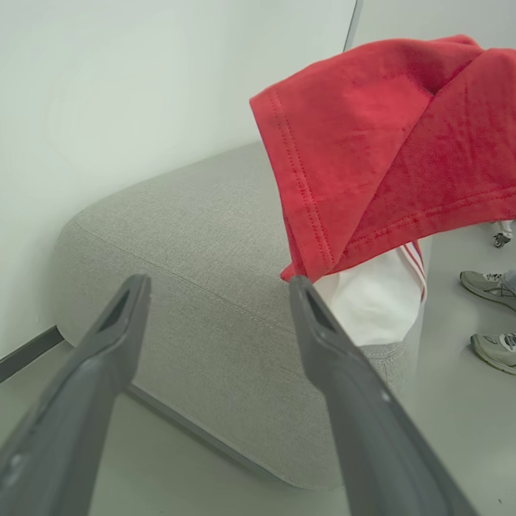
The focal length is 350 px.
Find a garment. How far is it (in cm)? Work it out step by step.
Position in the image: (397, 124)
Opposite edges: (381, 42), (417, 238)
Span in pixels = sqrt((417 - 381)^2 + (238 - 42)^2) = 199 px
Actual span ≈ 12.4 cm
Depth = focal length * actual span / span in pixels = 350 * 12.4 / 199 = 21.8 cm
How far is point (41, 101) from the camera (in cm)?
49.7
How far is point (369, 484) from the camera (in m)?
0.072
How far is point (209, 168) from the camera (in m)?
0.725
